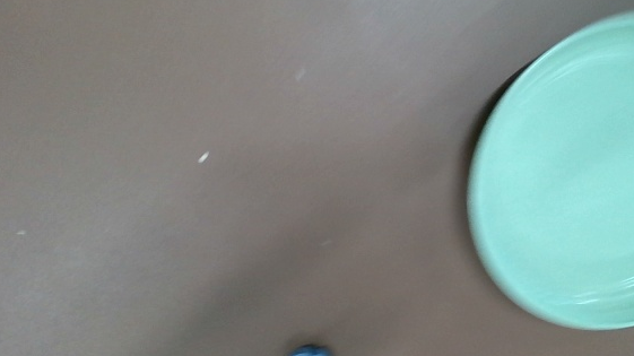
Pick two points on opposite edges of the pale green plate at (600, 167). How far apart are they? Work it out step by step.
Physical size ≈ 19.4 cm
Edges: (592, 25), (592, 329)
Apparent size = 329 − 25 = 304 px
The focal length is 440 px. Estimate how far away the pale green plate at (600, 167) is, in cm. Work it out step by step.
Depth = focal length × physical size ÷ apparent size = 440 × 19.4 ÷ 304 = 28.1 cm
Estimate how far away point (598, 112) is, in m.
0.281
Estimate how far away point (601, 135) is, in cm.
28.5
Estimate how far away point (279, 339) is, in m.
0.315
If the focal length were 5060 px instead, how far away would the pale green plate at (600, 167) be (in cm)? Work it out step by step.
Depth = focal length × physical size ÷ apparent size = 5060 × 19.4 ÷ 304 = 322.9 cm
